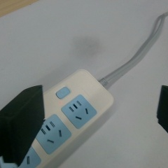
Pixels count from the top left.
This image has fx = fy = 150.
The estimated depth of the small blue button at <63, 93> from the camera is 205 millimetres.
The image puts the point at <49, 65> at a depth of 258 millimetres.
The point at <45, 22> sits 302 millimetres from the camera.
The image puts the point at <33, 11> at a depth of 313 millimetres.
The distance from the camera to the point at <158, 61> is 289 millimetres.
